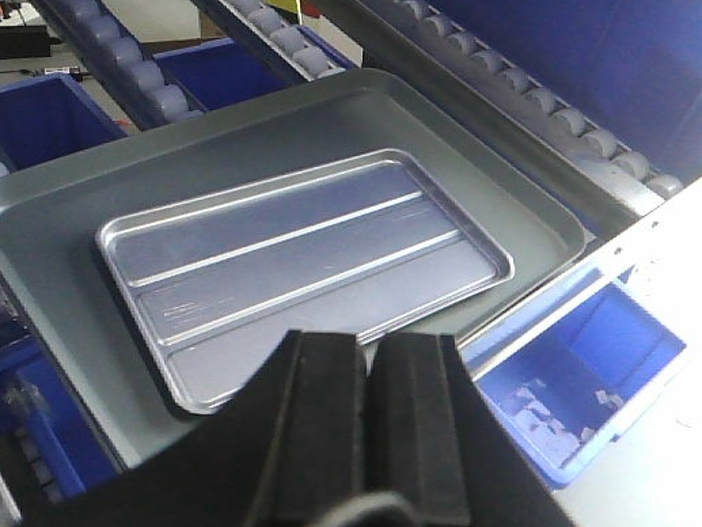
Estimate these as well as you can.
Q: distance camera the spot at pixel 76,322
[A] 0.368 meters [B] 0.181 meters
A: A
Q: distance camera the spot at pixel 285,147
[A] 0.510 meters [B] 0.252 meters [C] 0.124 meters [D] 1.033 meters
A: A
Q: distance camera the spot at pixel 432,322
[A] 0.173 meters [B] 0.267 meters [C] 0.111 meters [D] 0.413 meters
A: D
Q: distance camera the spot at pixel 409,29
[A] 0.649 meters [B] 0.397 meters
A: A
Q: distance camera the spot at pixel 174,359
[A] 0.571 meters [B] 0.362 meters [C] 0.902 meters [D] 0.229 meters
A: B
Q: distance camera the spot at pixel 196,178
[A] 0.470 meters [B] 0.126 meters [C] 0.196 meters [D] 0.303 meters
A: A
